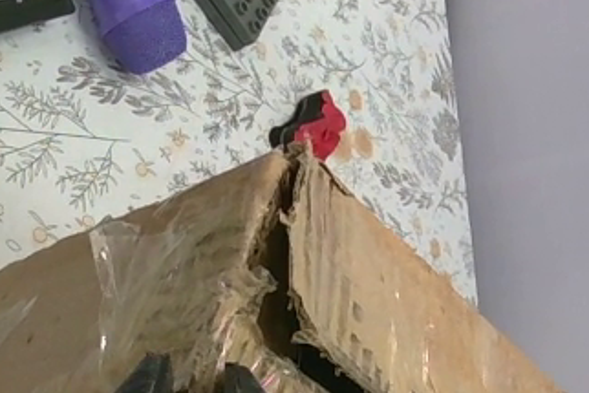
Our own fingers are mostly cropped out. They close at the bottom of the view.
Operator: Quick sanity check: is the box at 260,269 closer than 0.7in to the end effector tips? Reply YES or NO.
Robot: NO
